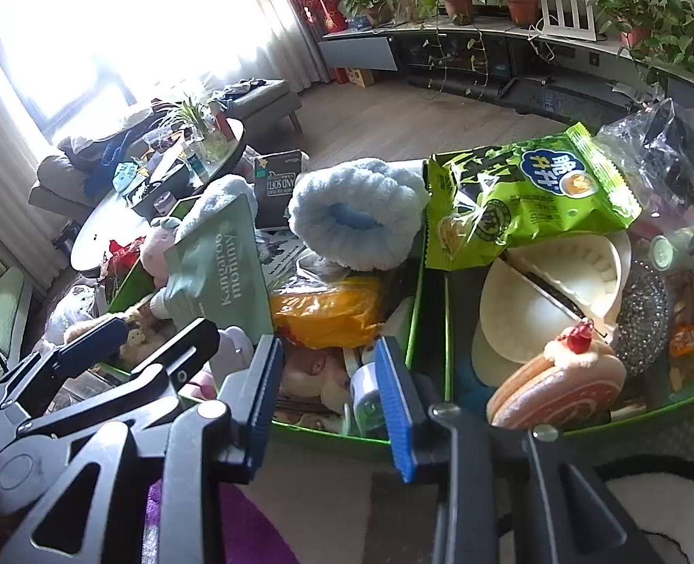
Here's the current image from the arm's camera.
| distance from the red cherry at (578, 338) to pixel (576, 102) | 136.0 centimeters |
| pixel of the cream dumpling mould | (547, 288) |
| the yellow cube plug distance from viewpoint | Not found |
| bright green snack bag in view | Y |
